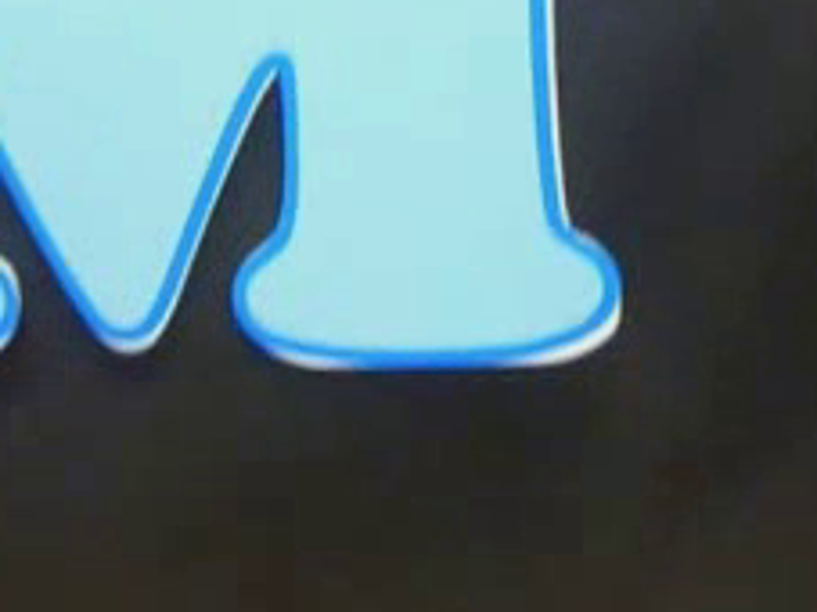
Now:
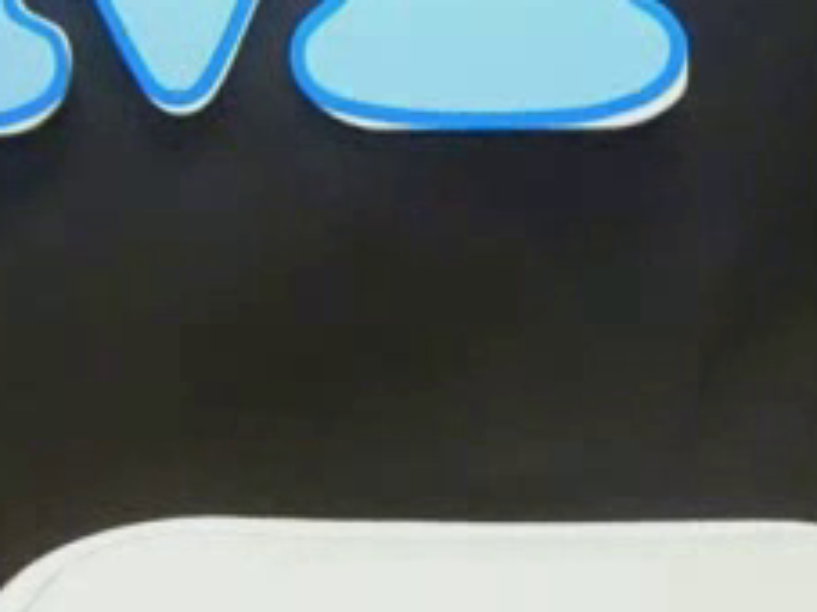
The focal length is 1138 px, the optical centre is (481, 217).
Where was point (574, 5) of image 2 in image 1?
[509, 246]
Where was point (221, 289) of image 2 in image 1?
[180, 496]
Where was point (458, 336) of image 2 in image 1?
[407, 533]
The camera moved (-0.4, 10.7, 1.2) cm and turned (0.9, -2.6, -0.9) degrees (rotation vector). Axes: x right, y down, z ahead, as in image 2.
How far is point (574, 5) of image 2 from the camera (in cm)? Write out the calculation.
In image 1: (509, 246)
Lens distortion: too large to triangulate
Estimated depth: about 41.7 cm
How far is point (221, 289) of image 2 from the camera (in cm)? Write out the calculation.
In image 1: (180, 496)
Lens distortion: too large to triangulate
Estimated depth: about 45.1 cm
